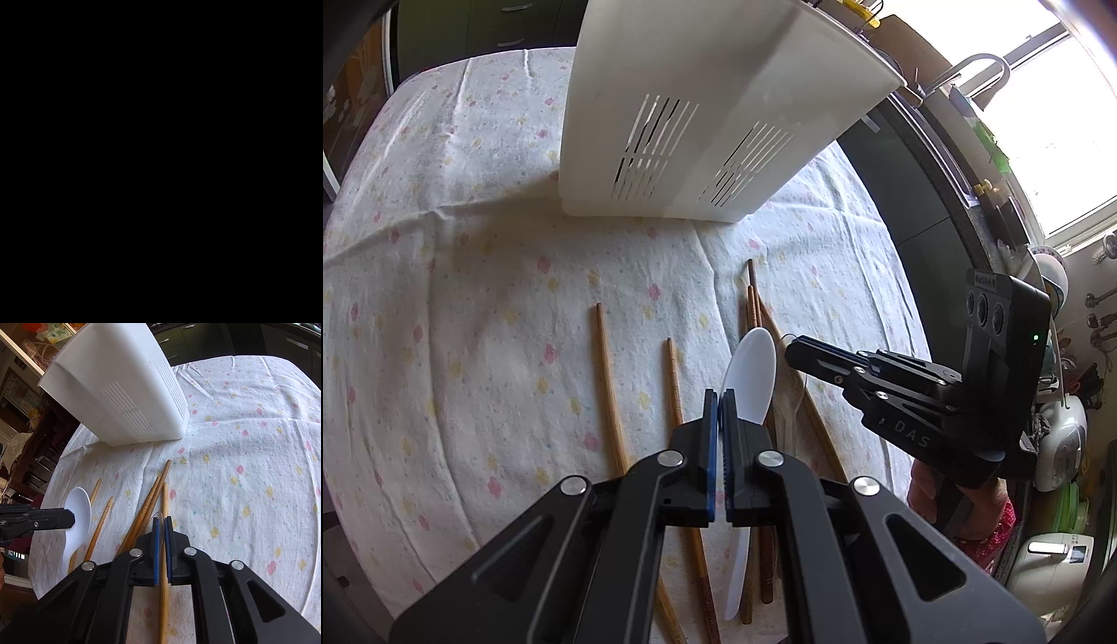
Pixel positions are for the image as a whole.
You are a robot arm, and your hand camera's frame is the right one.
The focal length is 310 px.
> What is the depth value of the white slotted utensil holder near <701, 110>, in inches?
4.2in
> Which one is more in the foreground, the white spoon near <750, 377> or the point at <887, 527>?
the point at <887, 527>
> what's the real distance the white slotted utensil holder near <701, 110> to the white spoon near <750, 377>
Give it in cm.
12.5cm
